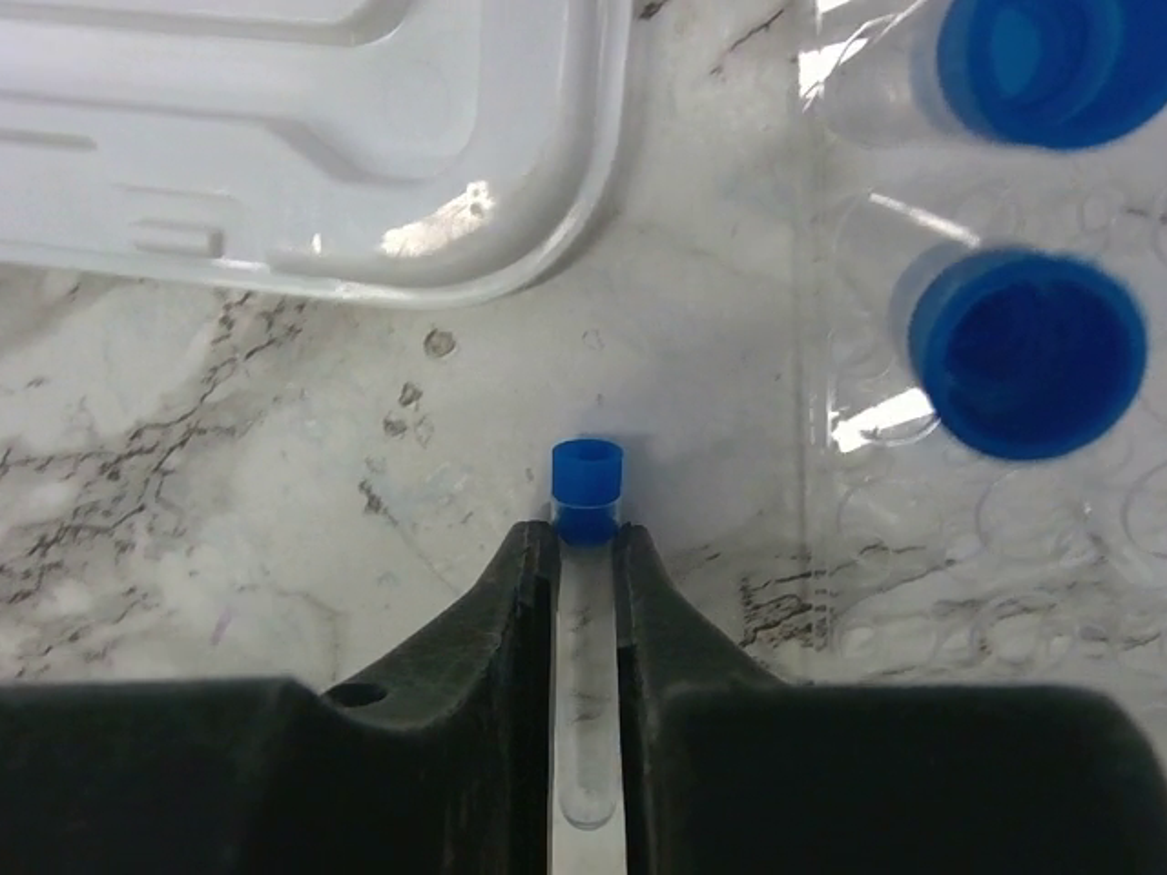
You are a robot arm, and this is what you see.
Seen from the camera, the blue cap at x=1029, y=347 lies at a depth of 5 inches.
